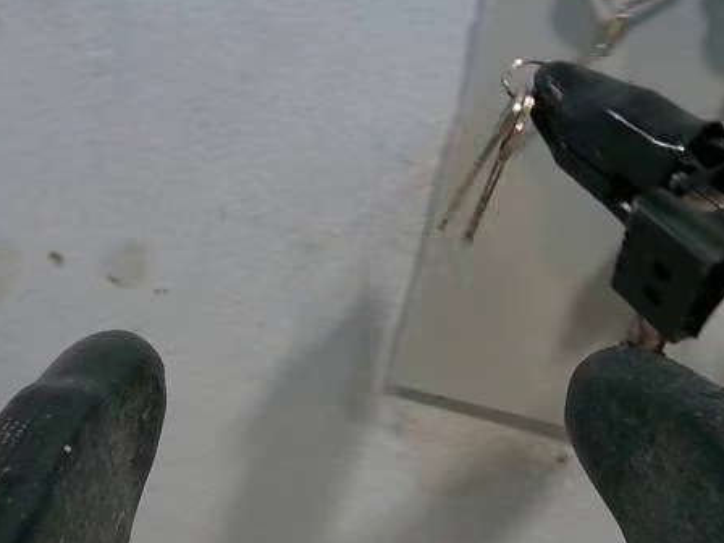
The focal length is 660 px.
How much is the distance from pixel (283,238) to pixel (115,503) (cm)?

Approximately 24.0 centimetres

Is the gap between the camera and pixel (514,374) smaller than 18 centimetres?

No

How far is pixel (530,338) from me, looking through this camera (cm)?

Approximately 30.6 centimetres

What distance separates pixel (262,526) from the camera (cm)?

Approximately 35.3 centimetres

